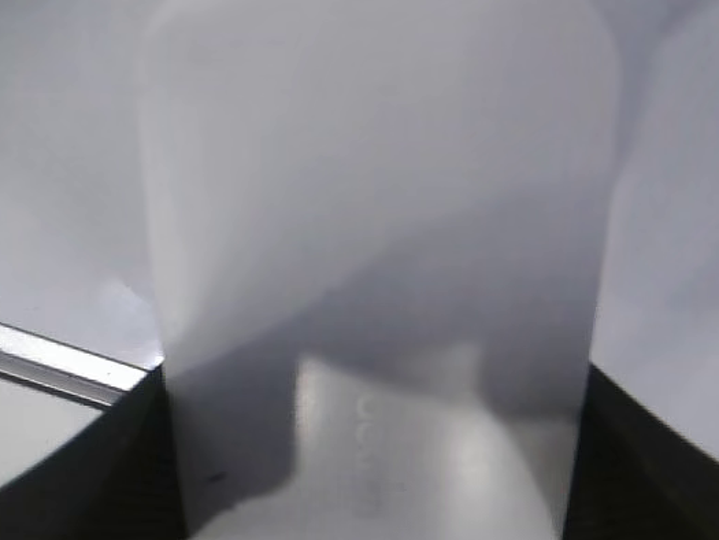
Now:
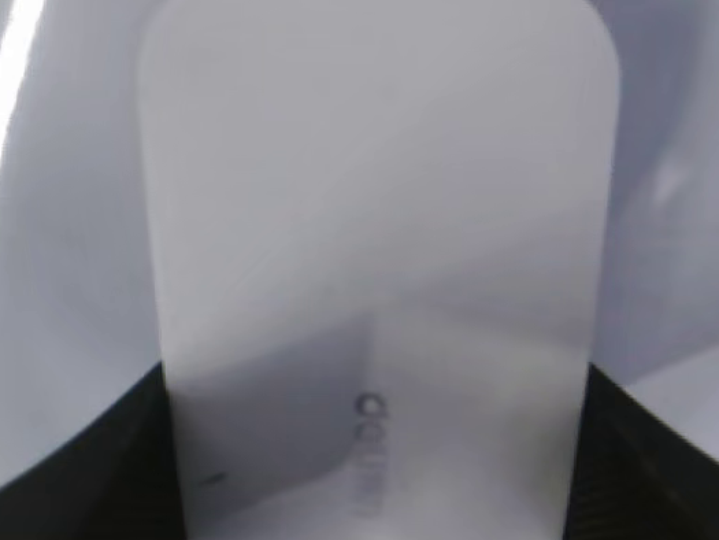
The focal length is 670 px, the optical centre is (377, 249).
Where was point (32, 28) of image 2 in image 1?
out of view
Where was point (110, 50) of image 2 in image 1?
out of view
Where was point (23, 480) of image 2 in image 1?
on the gripper
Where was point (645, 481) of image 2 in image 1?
on the gripper
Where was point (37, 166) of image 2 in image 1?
out of view
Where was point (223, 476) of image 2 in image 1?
moved
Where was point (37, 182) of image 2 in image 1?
out of view
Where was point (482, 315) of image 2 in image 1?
out of view
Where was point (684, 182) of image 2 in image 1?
out of view
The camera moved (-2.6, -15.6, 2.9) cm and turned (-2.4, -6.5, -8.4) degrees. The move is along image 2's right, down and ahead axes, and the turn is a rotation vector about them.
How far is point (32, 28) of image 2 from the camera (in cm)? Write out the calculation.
In image 1: out of view, so can't triangulate
Depth by eye ≈ 13.5 cm
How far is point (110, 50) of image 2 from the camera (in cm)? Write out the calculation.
In image 1: out of view, so can't triangulate
Depth by eye ≈ 13.3 cm
